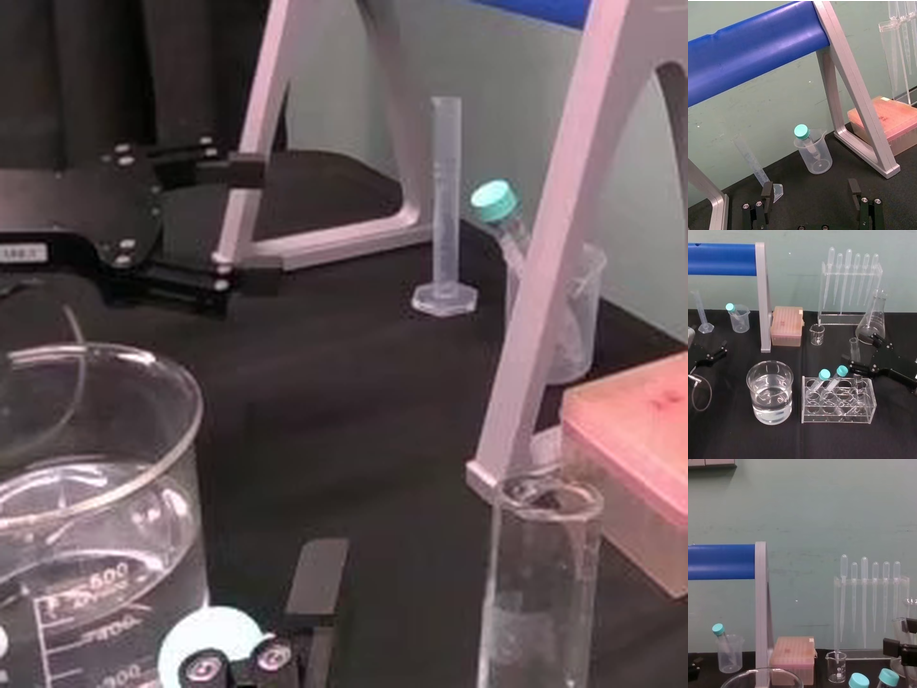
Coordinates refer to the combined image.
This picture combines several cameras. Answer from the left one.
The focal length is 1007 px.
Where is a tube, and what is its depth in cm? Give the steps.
Position in the image: (539, 620)
Edges: (482, 619), (593, 630)
Size in the image = sqrt((593 - 482)**2 + (630 - 619)**2) = 112 px
True size ~ 1.9 cm
Depth = focal length * true size / size in the image = 1007 * 1.9 / 112 = 17.1 cm
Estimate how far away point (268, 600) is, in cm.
39.0
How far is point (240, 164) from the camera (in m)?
0.494
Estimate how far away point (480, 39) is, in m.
1.186
